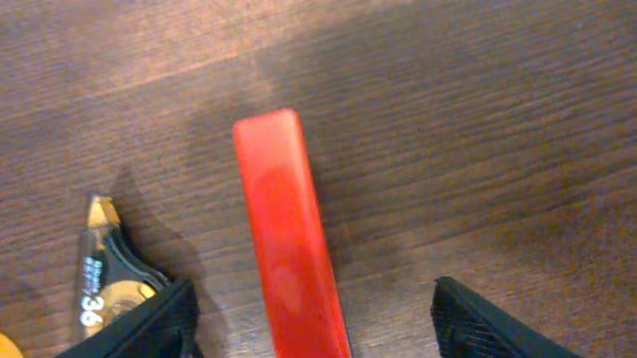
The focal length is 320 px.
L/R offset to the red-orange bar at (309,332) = 0.2cm to the left
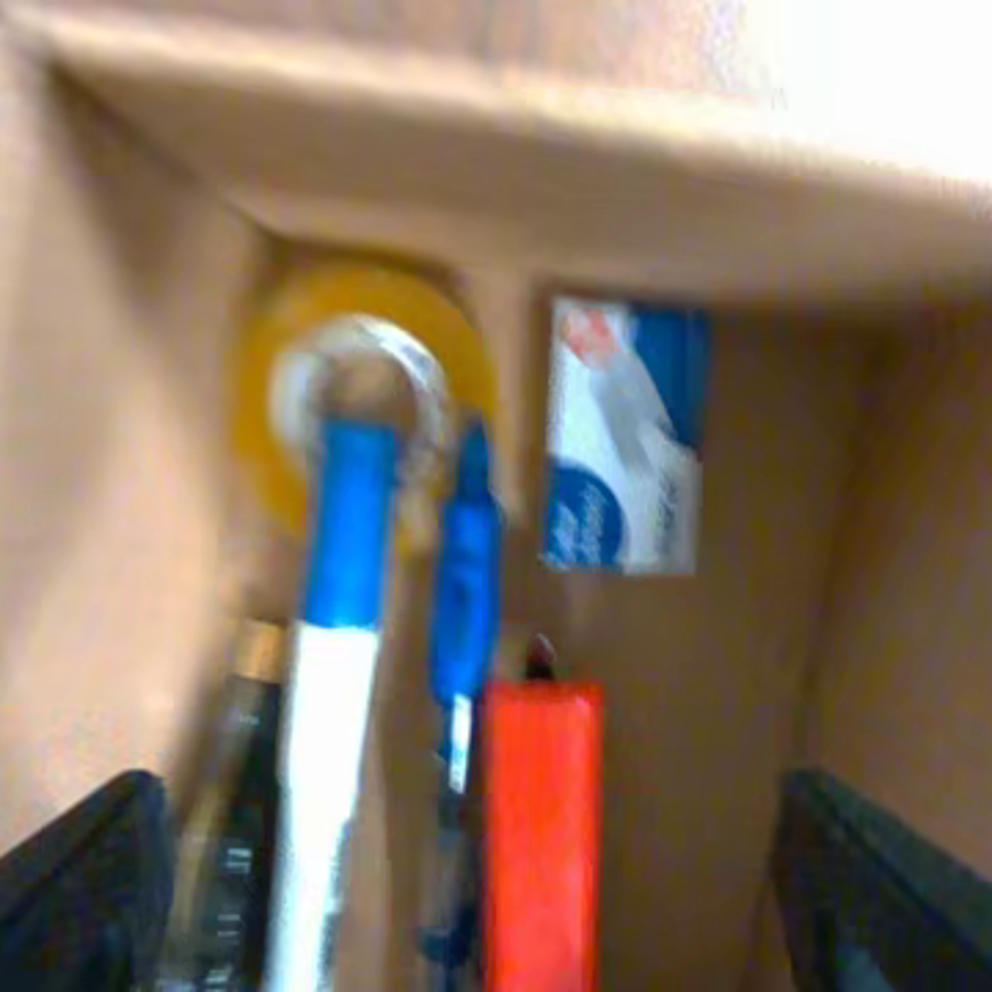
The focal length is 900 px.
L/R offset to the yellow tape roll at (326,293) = 3.0cm to the left
